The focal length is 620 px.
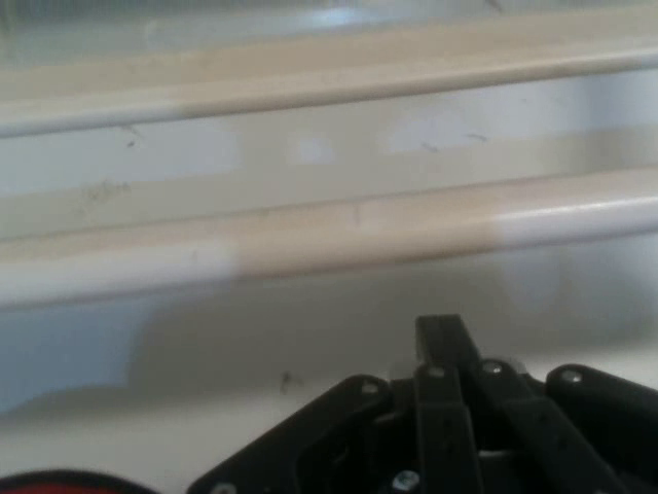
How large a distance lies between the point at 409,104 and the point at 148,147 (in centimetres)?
14.0

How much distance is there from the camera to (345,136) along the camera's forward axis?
0.331m

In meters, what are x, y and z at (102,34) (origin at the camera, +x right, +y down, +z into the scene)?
(-0.122, -0.114, 0.338)

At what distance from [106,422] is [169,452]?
0.109 ft

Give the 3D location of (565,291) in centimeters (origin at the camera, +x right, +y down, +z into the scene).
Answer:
(11.8, 2.3, 31.3)

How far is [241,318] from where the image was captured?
0.307 meters

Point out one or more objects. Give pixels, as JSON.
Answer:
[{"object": "red bowl", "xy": [58, 481]}]

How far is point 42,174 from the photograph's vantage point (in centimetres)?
32.0

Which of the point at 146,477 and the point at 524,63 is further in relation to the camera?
the point at 146,477

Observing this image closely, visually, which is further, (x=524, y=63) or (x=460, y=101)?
(x=460, y=101)

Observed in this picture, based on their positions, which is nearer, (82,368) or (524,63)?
(524,63)

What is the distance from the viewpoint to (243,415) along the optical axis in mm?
292

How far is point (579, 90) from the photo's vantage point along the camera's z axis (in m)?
0.339

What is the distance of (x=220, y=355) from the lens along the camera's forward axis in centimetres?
30.1

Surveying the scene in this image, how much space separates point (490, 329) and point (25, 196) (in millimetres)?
242

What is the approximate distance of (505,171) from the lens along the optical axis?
32.7 cm

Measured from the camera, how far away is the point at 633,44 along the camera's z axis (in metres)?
0.141

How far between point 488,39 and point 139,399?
23.2cm
